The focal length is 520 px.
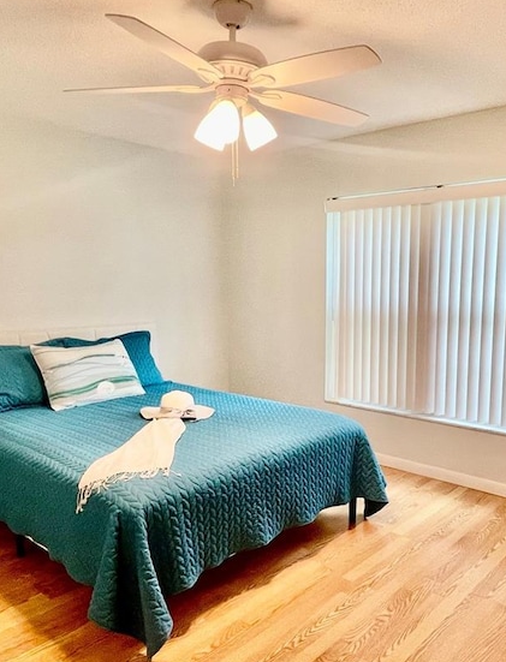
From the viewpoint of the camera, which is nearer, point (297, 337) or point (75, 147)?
point (75, 147)

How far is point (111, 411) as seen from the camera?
9.47 ft

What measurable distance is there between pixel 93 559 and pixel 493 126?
309 centimetres

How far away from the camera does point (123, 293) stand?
3.86 meters

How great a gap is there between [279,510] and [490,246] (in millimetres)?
2001

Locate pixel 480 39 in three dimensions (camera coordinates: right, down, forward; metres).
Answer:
(0.93, -1.19, 2.28)

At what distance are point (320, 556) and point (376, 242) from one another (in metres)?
2.15

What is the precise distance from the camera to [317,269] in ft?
13.2

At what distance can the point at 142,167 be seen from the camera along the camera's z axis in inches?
155

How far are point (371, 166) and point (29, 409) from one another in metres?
2.69

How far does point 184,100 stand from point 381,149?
1390 mm

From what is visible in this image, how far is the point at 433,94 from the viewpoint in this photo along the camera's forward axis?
2.92 metres

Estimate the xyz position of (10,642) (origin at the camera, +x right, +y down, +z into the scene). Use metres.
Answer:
(-0.89, 1.14, 1.82)

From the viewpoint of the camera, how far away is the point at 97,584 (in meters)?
1.75

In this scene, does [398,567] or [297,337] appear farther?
[297,337]

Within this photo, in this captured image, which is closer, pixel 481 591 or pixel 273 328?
pixel 481 591

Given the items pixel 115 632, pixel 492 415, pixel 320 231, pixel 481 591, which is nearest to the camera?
pixel 115 632

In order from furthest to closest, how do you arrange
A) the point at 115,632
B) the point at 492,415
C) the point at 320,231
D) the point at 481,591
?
the point at 320,231 → the point at 492,415 → the point at 481,591 → the point at 115,632

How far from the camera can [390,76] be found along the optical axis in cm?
267

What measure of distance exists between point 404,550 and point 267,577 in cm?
71

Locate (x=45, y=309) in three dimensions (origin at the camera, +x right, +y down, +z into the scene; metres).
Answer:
(-1.37, -0.14, 3.41)

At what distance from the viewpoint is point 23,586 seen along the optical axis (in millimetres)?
2171

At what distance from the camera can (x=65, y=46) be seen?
2274 millimetres
